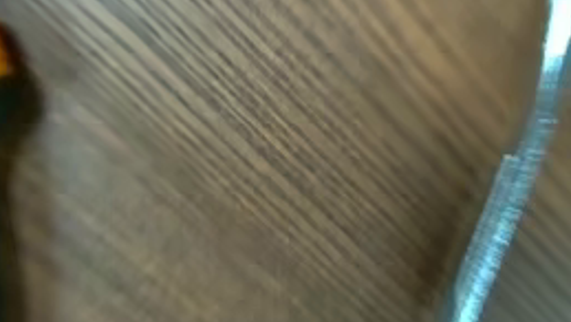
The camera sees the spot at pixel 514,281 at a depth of 14.7 centimeters.
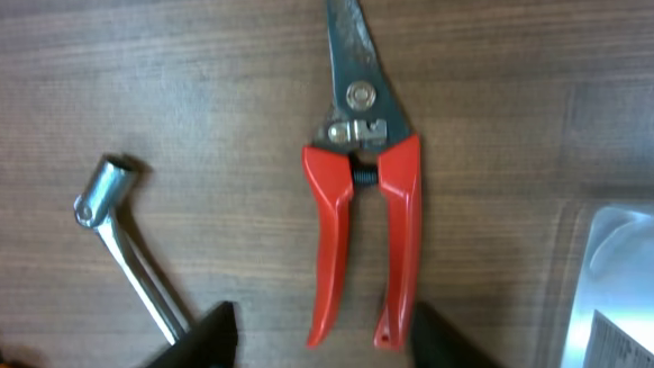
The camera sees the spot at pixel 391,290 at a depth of 16.9 centimeters.
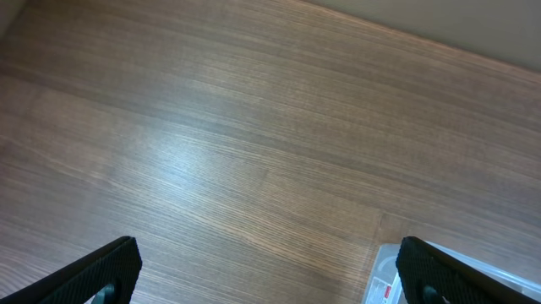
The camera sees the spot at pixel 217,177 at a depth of 38.0 centimeters.
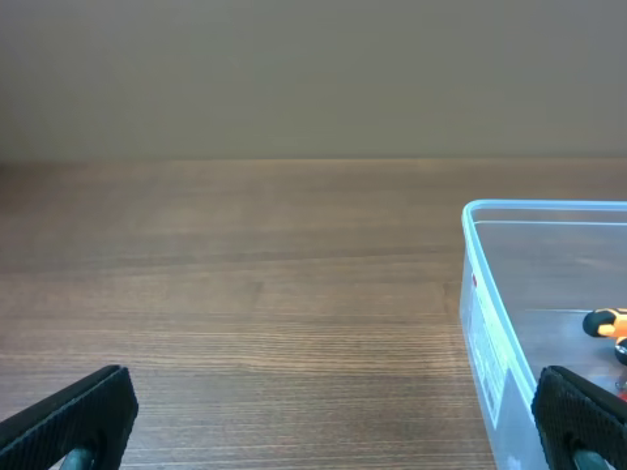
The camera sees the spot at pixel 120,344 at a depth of 33.8 centimeters.
